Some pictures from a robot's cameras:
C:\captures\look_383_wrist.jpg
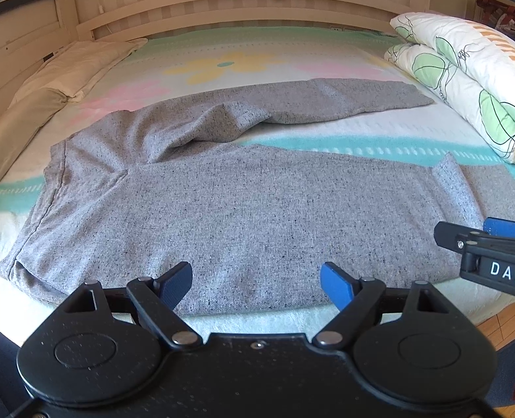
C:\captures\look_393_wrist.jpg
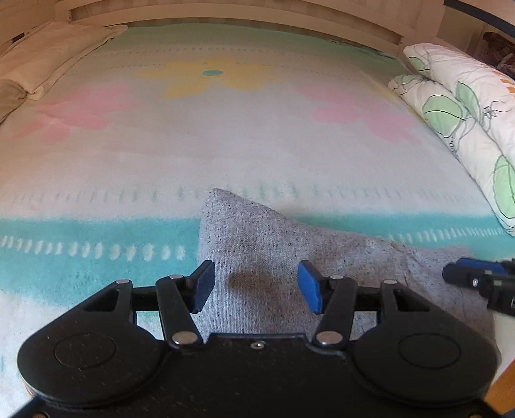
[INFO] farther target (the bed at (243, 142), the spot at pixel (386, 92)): spot at pixel (386, 92)
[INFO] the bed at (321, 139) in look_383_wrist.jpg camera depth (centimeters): 31.2
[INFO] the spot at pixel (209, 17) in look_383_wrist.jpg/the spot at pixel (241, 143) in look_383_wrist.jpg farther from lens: spot at pixel (209, 17) in look_383_wrist.jpg
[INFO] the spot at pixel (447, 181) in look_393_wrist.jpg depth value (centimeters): 39.3
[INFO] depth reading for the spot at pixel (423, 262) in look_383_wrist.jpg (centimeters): 17.6
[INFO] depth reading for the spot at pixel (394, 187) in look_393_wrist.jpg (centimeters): 35.2
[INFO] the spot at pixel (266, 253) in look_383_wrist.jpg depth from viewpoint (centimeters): 19.8
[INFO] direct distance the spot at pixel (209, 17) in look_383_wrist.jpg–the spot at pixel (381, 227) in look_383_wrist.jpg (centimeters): 138.1
